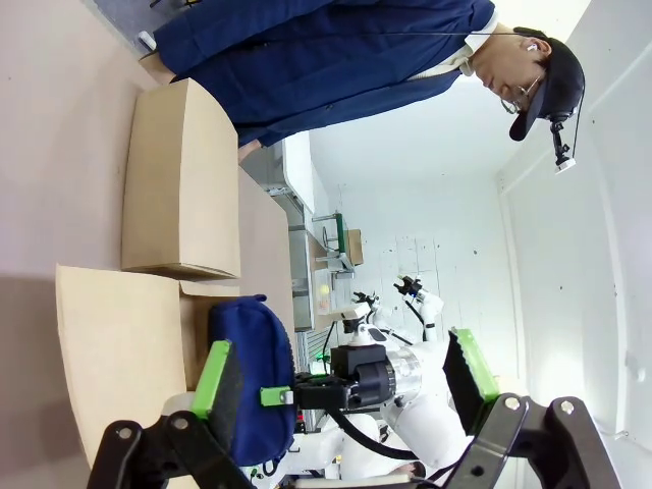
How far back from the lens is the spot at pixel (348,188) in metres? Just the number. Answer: 3.918
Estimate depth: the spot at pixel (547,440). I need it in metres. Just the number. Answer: 0.083
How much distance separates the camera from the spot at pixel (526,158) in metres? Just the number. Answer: 3.012
